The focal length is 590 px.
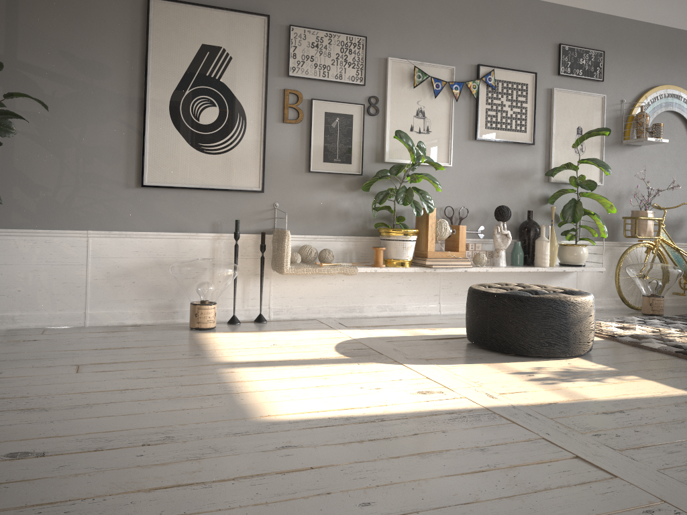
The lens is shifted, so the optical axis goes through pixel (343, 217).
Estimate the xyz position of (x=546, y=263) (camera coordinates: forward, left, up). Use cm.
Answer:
(469, -160, -37)

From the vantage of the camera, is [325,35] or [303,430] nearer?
[303,430]

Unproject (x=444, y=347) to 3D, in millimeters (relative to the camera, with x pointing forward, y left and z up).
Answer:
(3432, -584, -752)

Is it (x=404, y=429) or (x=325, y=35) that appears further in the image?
(x=325, y=35)

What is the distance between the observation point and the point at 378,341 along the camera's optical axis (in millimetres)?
3519

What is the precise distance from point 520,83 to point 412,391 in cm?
325

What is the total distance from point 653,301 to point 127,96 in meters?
4.34

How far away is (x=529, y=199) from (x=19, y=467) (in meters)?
4.23

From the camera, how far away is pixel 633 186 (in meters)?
5.42

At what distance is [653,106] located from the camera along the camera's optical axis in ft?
17.9

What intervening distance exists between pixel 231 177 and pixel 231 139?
0.84ft

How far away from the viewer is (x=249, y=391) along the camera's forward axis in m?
2.45

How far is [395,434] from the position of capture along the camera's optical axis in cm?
201

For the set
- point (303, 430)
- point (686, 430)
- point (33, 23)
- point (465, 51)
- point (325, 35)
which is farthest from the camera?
point (465, 51)

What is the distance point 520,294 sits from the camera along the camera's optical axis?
10.7ft

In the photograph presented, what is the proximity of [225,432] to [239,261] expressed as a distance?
2.18 m

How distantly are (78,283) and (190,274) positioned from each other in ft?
2.53

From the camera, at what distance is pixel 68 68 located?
12.1 ft

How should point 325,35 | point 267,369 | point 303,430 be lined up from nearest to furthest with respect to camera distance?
point 303,430
point 267,369
point 325,35

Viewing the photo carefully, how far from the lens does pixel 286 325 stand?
394cm

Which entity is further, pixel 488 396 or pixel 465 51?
pixel 465 51

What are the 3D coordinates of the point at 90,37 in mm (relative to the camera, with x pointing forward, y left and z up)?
(3732, 1588, 1131)

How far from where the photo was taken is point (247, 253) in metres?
4.11
